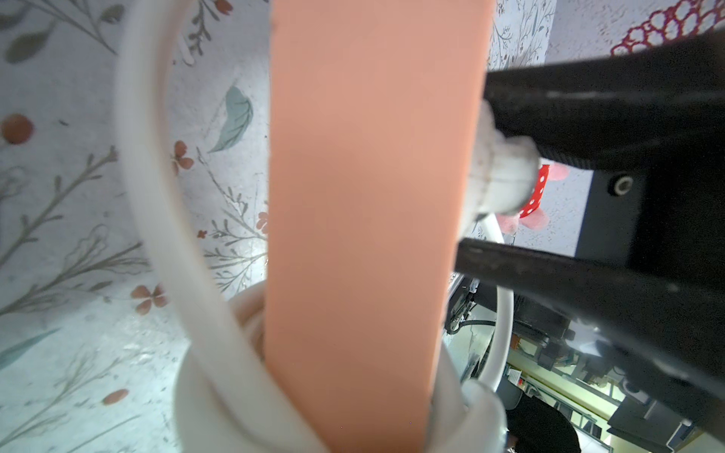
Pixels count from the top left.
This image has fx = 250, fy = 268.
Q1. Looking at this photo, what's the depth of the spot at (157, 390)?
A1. 110 mm or so.

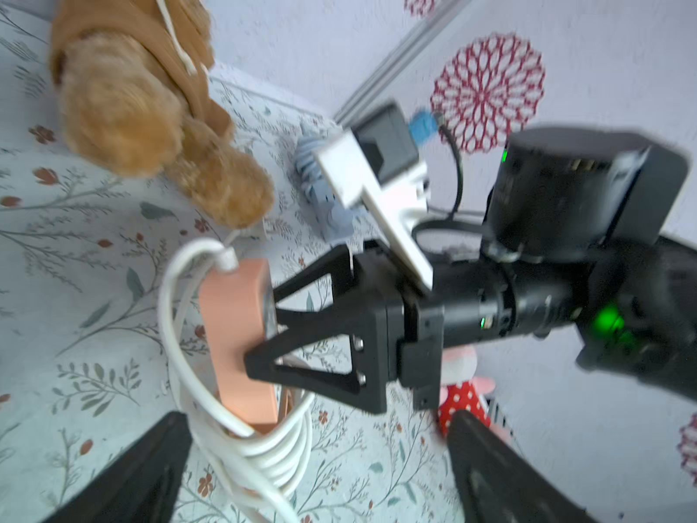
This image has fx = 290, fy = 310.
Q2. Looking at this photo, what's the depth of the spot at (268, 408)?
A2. 166 mm or so.

